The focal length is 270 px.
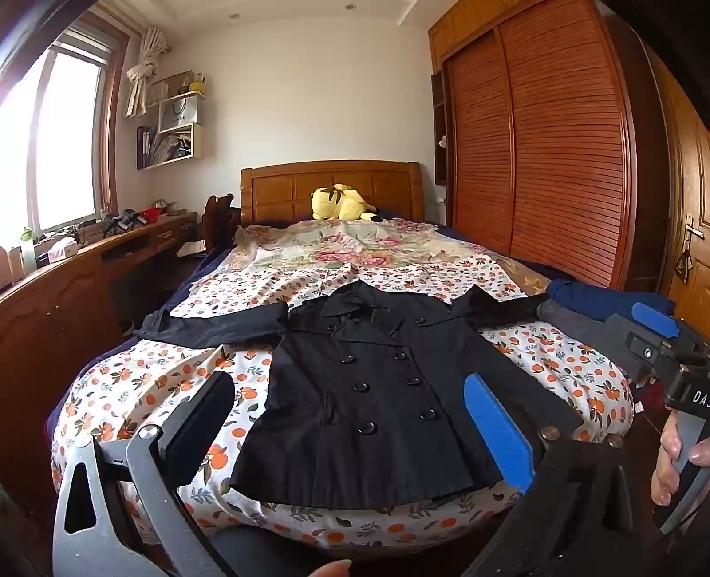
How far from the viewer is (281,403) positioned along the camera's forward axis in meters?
0.378

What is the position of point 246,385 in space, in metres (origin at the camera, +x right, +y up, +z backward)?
(-0.185, -0.159, -0.457)

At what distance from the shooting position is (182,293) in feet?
2.939

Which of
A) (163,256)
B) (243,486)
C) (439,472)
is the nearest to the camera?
(243,486)

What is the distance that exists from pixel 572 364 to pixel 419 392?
358 millimetres

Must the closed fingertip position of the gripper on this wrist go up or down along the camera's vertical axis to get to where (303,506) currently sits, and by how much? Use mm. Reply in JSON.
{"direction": "down", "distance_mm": 188}

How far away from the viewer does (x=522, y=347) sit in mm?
527

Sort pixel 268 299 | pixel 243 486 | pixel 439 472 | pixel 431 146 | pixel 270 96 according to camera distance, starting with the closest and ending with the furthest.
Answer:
pixel 243 486
pixel 439 472
pixel 268 299
pixel 270 96
pixel 431 146

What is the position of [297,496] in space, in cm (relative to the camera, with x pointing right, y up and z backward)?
(-5.7, -21.6, -23.8)

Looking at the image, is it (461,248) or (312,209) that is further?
(312,209)

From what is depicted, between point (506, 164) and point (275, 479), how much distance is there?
153.7 centimetres

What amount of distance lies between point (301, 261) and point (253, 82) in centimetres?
171.3

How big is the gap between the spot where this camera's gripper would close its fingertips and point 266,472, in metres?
0.228

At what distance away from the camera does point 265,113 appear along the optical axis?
5.642 ft

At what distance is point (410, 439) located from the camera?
0.317m

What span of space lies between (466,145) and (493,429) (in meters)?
1.881

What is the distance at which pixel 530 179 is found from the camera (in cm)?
97.6

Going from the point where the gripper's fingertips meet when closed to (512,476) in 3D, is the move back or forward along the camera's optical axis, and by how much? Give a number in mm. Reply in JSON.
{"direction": "back", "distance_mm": 70}

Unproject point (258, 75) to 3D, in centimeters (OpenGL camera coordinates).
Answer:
(-72.2, 178.9, -156.7)

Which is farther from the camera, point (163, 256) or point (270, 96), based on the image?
point (270, 96)

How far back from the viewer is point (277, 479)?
253 millimetres

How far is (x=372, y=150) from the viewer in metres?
1.955

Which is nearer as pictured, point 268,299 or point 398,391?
point 398,391

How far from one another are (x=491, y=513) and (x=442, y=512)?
76mm

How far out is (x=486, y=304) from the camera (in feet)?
2.130

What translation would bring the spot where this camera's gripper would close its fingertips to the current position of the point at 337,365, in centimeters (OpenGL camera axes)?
(-2.2, -9.0, -36.7)

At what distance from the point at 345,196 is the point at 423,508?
70.79 inches
